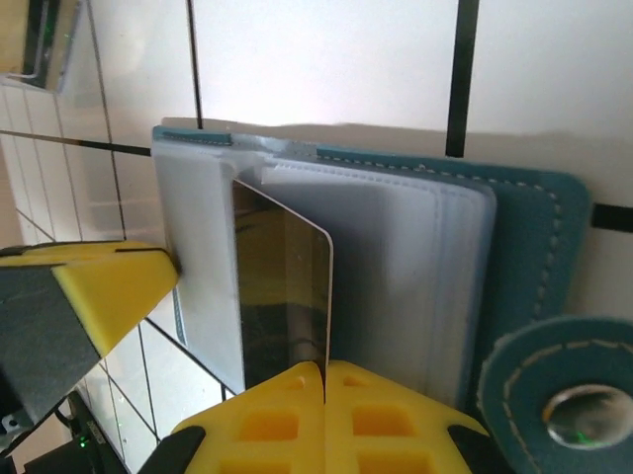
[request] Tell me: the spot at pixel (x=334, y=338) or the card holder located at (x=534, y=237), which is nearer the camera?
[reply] The card holder located at (x=534, y=237)
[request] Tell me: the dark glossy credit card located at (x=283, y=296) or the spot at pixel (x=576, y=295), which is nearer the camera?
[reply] The spot at pixel (x=576, y=295)
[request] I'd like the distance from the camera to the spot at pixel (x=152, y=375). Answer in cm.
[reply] 25.1cm
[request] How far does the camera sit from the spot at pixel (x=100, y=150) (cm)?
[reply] 22.9cm
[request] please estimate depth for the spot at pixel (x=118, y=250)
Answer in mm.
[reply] 160mm
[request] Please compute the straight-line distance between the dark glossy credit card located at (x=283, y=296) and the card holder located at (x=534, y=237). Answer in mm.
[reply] 64mm
